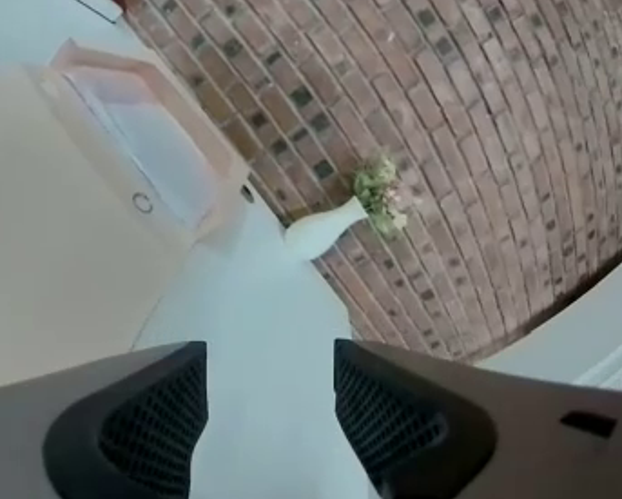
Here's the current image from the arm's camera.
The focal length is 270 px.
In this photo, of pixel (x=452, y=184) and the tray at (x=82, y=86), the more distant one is pixel (x=452, y=184).
